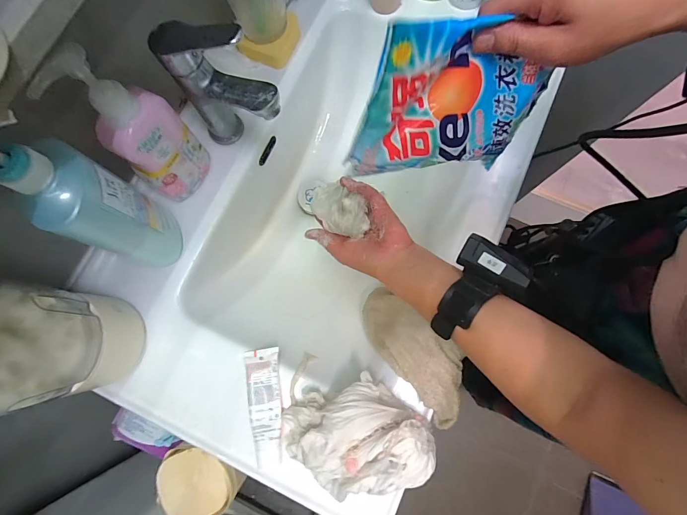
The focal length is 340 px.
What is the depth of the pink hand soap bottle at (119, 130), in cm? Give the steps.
Endpoints: (46, 62), (206, 177)
True size ~ 22.7 cm
Size in the image = sqrt((206 - 46)**2 + (177 - 62)**2) = 197 px
Depth = focal length * true size / size in the image = 340 * 22.7 / 197 = 39.2 cm
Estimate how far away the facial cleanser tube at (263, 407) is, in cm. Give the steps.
Endpoints: (261, 349), (269, 469)
True size ~ 15.1 cm
Size in the image = sqrt((269 - 261)**2 + (469 - 349)**2) = 120 px
Depth = focal length * true size / size in the image = 340 * 15.1 / 120 = 42.8 cm
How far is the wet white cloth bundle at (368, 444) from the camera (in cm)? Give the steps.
Endpoints: (281, 437), (433, 437)
True size ~ 17.1 cm
Size in the image = 433 - 281 = 152 px
Depth = focal length * true size / size in the image = 340 * 17.1 / 152 = 38.3 cm
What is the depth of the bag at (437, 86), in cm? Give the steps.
Endpoints: (351, 174), (553, 70)
True size ~ 20.3 cm
Size in the image = sqrt((553 - 351)**2 + (174 - 70)**2) = 227 px
Depth = focal length * true size / size in the image = 340 * 20.3 / 227 = 30.4 cm
